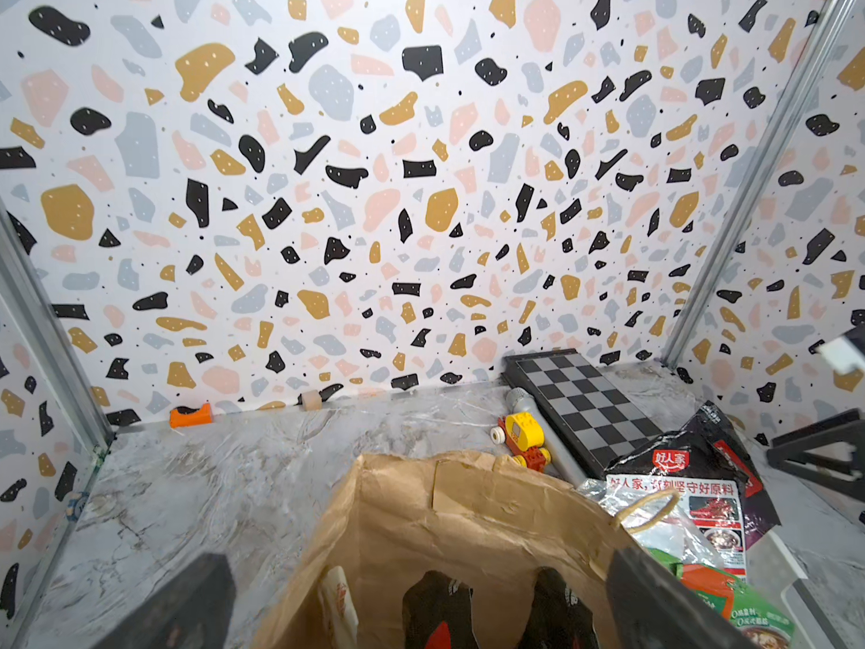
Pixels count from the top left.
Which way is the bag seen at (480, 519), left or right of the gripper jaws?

right

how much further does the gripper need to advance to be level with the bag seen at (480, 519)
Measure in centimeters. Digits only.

13

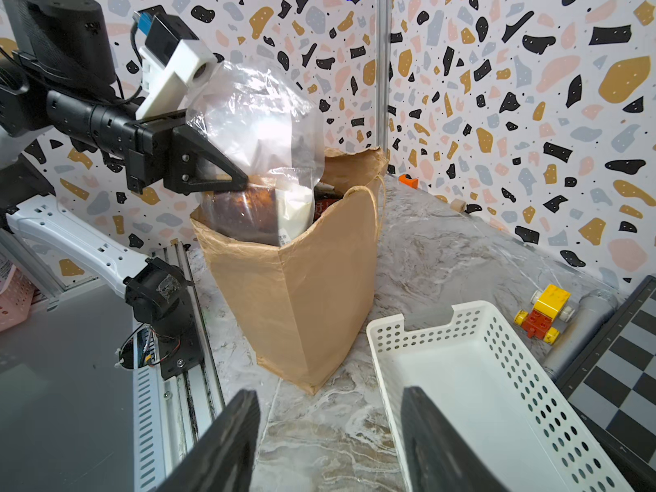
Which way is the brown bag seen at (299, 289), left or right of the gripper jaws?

left

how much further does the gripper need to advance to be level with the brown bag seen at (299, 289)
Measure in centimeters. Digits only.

21

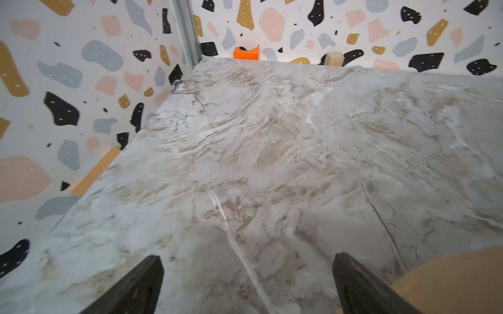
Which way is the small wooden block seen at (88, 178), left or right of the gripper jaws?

left

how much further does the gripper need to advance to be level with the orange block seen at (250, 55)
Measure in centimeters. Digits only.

41

